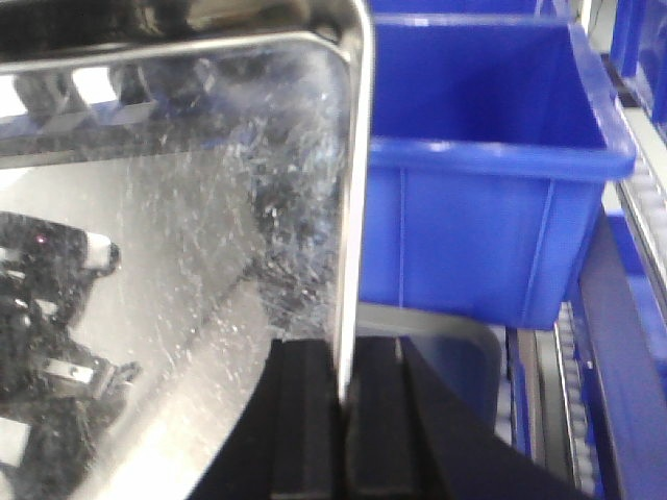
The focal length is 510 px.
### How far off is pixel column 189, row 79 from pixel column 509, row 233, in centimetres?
around 28.4 centimetres

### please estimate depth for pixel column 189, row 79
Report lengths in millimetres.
around 164 millimetres

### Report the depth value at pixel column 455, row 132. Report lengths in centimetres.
around 71.8 centimetres

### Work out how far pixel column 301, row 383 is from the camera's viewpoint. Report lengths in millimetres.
around 95 millimetres

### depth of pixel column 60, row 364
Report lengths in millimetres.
around 171 millimetres

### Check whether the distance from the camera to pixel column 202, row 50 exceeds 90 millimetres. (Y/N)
Y

